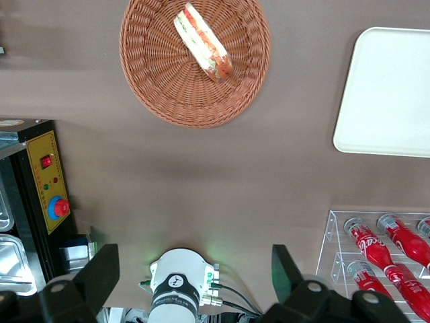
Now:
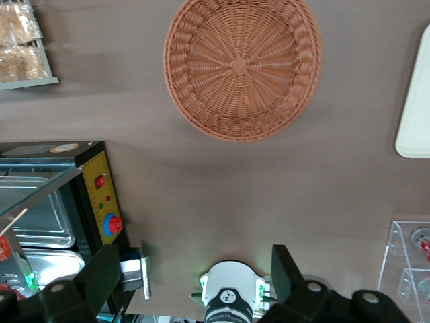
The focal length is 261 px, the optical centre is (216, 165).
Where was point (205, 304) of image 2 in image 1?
[153, 290]
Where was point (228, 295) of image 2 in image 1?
[176, 280]
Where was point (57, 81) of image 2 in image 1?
[2, 51]
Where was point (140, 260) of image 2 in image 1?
[87, 246]
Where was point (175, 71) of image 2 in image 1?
[131, 53]
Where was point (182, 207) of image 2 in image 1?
[134, 193]
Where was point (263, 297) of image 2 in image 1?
[211, 284]
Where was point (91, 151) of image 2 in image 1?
[38, 129]
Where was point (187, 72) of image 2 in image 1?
[143, 56]
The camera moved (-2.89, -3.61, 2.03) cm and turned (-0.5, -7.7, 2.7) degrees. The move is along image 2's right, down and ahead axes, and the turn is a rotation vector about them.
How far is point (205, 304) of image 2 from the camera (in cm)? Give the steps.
Match in image 1: (153, 290)
Lens distortion: small
With the camera's turn undone = (153, 290) rotated by (0.5, 7.7, -2.7) degrees = (195, 287)
Disparity in y = 287 − 304 = -17 px
Pixels from centre = 287 − 165 = 122 px
Depth = (focal length × move down − pixels from centre × move ahead) / disparity = (261 × (-3.61) − 122 × 2.03) / (-17) = (-942.21 − 247.66) / (-17) = -1189.87 / (-17) = 70.0 cm
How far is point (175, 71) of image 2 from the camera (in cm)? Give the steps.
Match in image 1: (131, 53)
Lens distortion: small
With the camera's turn undone = (131, 53) rotated by (0.5, 7.7, -2.7) degrees = (163, 57)
Disparity in y = 57 − 71 = -14 px
Pixels from centre = 57 − 165 = -108 px
Depth = (focal length × move down − pixels from centre × move ahead) / disparity = (261 × (-3.61) − (-108) × 2.03) / (-14) = (-942.21 − (-219.24)) / (-14) = -722.97 / (-14) = 51.6 cm
